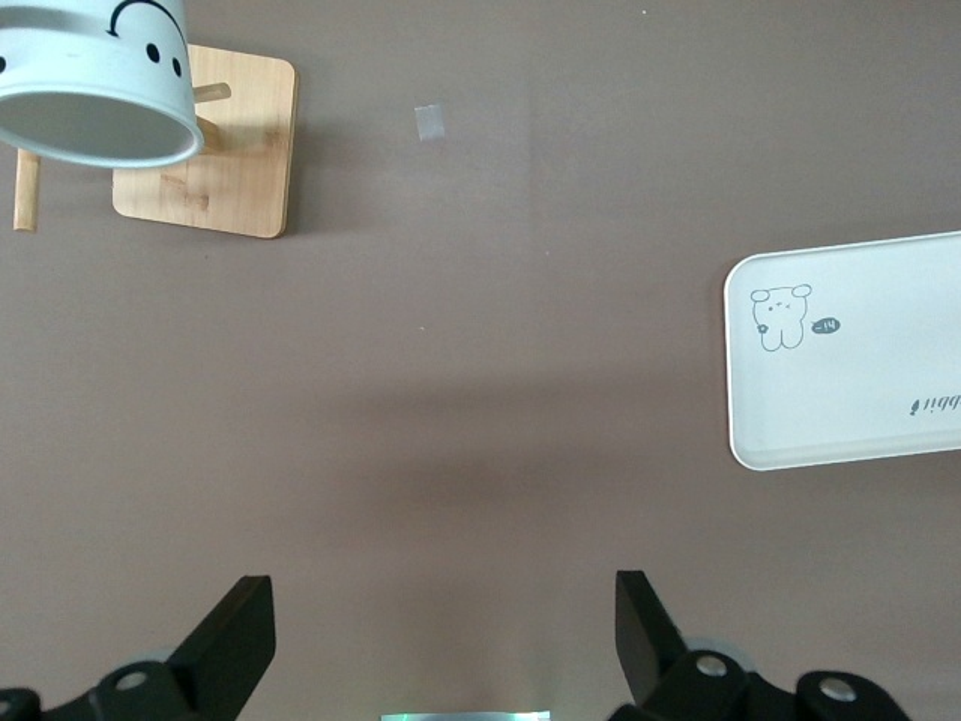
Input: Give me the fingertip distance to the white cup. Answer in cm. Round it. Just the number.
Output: 27
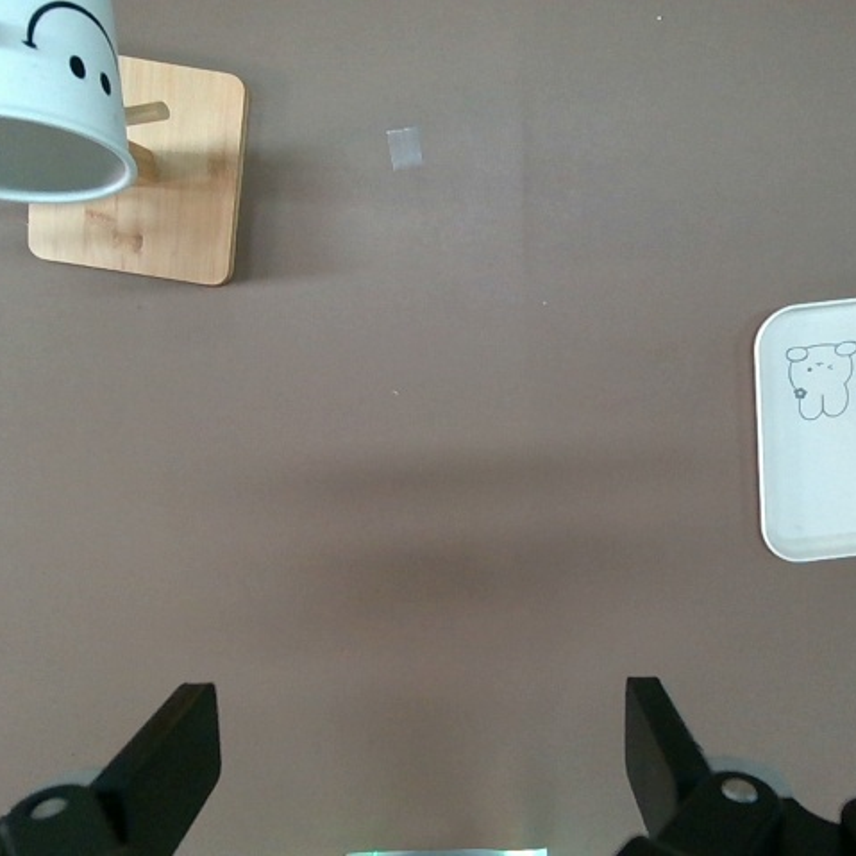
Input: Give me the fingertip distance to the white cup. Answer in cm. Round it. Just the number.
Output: 27
